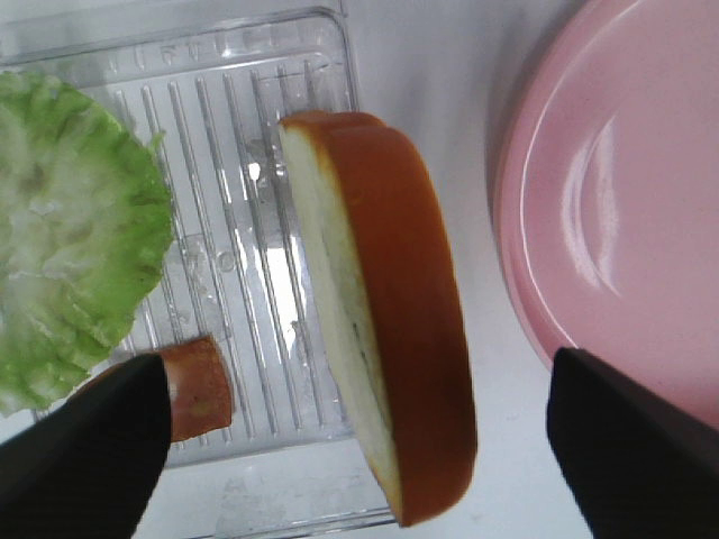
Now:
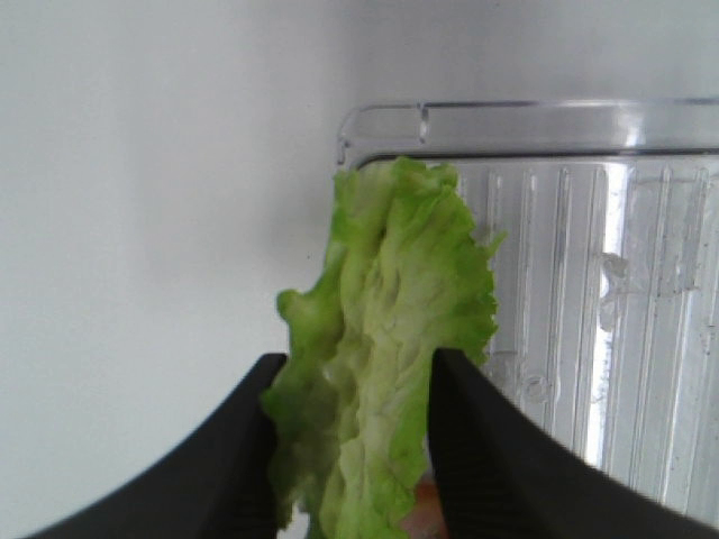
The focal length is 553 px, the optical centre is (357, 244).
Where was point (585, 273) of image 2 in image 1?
[239, 158]
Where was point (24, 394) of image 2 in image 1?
out of view
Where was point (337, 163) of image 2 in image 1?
hidden
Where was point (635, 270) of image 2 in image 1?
[277, 151]
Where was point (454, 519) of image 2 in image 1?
on the gripper
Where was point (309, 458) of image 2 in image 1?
moved
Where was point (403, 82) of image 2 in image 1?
[51, 22]
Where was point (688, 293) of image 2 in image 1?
hidden
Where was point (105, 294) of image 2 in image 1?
out of view
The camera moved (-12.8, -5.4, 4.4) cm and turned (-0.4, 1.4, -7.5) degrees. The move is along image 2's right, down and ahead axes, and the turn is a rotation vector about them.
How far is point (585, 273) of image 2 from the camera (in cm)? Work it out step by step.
Match in image 1: (239, 158)
Lens distortion: small
Without the rotation = (239, 158) rotated by (0.4, -1.4, 7.5) degrees = (237, 138)
Disparity in x = 237 - 585 = -348 px
Pixels from centre = 237 - 357 = -120 px
Depth = (focal length · move right - pixels from centre · move ahead) / disparity = (553 · (-12.8) - (-120) · 4.4) / (-348) = (-7078.4 - (-528)) / (-348) = -6550.4 / (-348) = 18.8 cm
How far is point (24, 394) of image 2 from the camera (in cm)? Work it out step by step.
Match in image 1: out of view, so can't triangulate
Depth ≈ 19.0 cm
